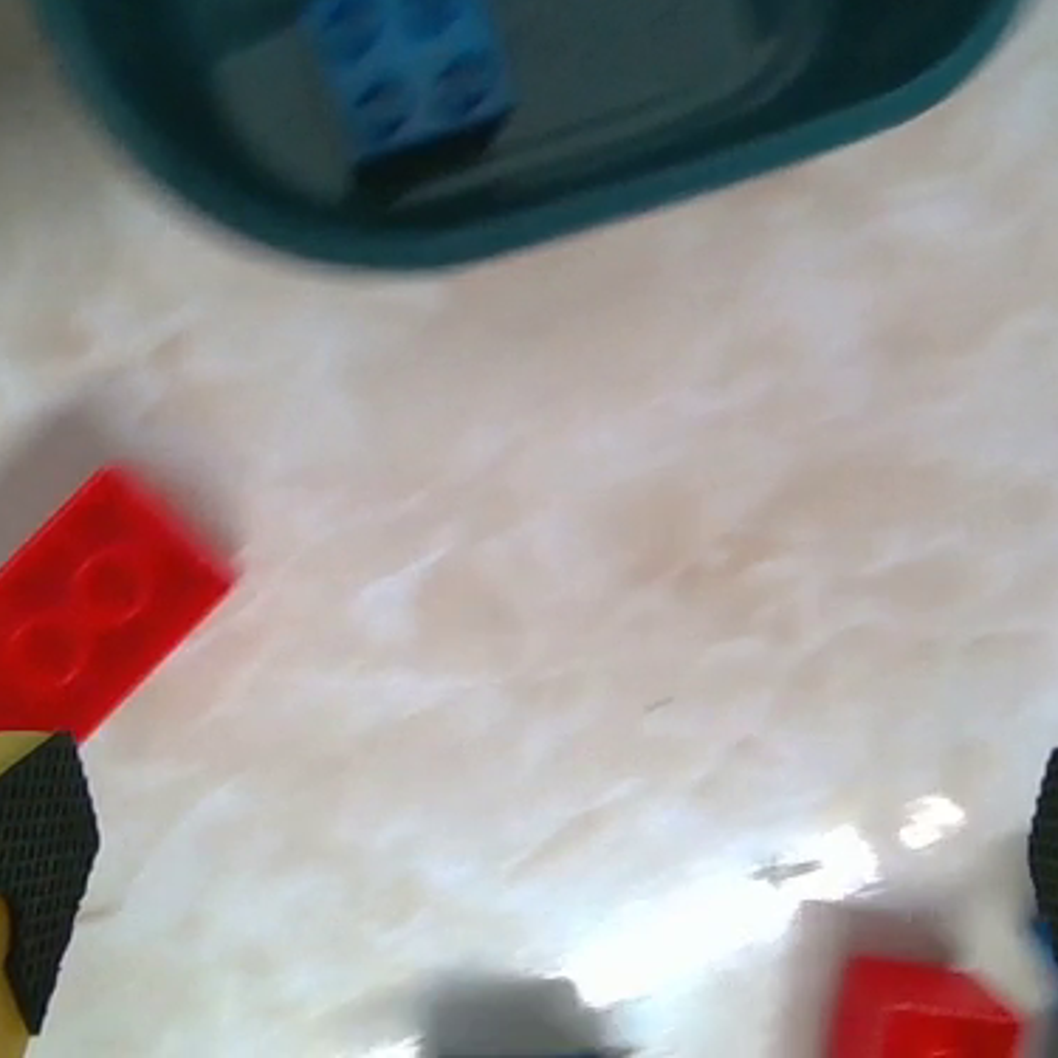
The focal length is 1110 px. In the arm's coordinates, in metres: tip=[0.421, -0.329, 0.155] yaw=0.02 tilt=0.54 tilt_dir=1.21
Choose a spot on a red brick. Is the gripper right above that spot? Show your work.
Red brick: at (71, 602)
Spot straight below the gripper: (419, 584)
Gap right in the image ≈ -0.063 m
Gap up in the image ≈ 0.000 m
Image right, in the arm's axes = (cos(yaw), sin(yaw)) = (cos(0.02), sin(0.02)) = (1.000, 0.020)
Image up, in the arm's axes = (-sin(yaw), cos(yaw)) = (-0.020, 1.000)
Move = gap right · image right + gap up · image up = -0.063 · (1.000, 0.020) + 0.000 · (-0.020, 1.000) = (-0.063, -0.001) m
Goal = tip + move = (0.421, -0.329) + (-0.063, -0.001) = (0.358, -0.330) m
Length of the move = √((-0.063)² + (-0.001)²) = 0.063 m
Lined up (within 0.02 m)? 0.063 ≥ 0.02, so no
